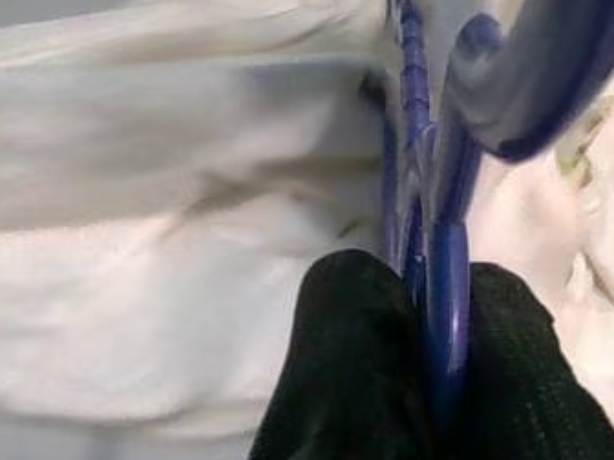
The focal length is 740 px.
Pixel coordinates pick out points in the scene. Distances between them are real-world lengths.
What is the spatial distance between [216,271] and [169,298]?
16mm

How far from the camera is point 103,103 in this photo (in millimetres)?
195

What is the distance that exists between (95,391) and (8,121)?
0.072 m

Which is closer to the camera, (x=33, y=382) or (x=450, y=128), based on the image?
(x=450, y=128)

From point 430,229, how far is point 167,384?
141mm

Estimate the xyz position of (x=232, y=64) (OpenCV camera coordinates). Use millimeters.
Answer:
(-22, -48, 220)

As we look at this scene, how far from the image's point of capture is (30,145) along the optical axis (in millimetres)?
187

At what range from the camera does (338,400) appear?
0.065 metres

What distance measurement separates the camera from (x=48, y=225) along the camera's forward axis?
0.625ft

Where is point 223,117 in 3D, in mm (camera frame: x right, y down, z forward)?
(-24, -32, 216)

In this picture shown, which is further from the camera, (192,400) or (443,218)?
(192,400)

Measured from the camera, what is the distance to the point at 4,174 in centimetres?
18.5

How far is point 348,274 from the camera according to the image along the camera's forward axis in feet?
0.271

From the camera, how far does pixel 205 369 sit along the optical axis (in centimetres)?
21.1

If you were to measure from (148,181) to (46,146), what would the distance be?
29 millimetres

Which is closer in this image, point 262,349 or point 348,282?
point 348,282

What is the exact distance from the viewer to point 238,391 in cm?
21.4

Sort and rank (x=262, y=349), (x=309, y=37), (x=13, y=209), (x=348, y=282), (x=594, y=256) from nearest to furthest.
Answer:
(x=348, y=282) < (x=13, y=209) < (x=262, y=349) < (x=309, y=37) < (x=594, y=256)

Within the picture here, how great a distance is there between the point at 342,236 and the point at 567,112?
0.180 m

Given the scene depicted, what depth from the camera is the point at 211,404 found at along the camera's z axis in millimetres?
209

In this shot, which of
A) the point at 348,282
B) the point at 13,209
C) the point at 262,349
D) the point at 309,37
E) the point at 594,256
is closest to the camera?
the point at 348,282

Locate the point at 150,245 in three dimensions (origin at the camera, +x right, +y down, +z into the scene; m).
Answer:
(-0.042, 0.004, 0.203)
